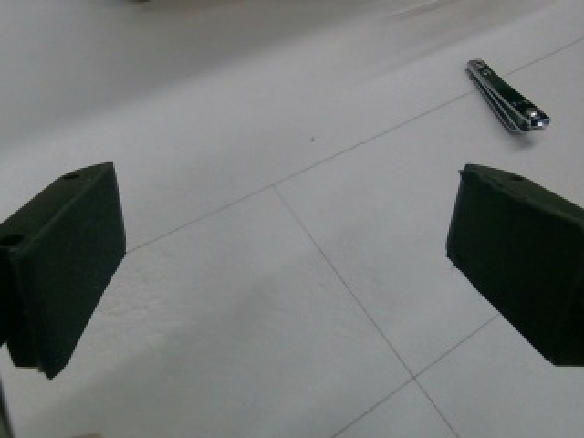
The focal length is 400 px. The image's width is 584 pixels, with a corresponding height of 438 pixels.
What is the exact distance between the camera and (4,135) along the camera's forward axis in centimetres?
17.2

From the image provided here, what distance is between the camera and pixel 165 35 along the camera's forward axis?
22.0 cm

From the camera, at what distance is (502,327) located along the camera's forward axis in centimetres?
15.3

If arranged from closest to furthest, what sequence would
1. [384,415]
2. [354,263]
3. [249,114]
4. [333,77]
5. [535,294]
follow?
[535,294] → [384,415] → [354,263] → [249,114] → [333,77]

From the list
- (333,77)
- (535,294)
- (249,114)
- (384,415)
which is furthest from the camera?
(333,77)

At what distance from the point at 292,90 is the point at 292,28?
0.175ft

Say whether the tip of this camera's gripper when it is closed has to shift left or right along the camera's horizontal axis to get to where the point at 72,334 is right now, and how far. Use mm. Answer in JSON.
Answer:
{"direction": "left", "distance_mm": 39}

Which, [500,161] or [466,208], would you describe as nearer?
[466,208]

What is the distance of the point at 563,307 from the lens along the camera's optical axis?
7.3 cm

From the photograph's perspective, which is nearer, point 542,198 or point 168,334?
point 542,198

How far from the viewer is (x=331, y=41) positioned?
0.23 meters

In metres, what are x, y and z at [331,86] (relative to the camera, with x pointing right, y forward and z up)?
(0.020, 0.211, 0.070)

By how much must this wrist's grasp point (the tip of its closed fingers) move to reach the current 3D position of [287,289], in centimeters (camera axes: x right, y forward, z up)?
(0.2, 4.2, -3.1)

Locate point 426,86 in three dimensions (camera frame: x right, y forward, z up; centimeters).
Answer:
(7.1, 21.8, 7.1)

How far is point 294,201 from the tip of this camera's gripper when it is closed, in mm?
63

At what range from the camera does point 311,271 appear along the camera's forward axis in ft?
0.51

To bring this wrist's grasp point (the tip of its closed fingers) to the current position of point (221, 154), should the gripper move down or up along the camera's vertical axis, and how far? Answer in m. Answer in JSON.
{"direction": "up", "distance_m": 0.025}

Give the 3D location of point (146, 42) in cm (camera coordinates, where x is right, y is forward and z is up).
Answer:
(-8.1, 21.5, 9.9)

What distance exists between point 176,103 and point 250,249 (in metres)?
0.09

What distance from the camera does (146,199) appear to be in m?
0.16

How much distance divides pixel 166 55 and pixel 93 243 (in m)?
0.16

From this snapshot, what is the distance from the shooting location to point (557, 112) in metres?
0.22

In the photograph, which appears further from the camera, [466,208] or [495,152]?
[495,152]

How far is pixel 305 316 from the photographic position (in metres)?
0.14

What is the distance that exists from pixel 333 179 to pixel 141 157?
87 mm

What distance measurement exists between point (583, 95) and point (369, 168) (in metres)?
0.14

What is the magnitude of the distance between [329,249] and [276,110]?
0.261 ft
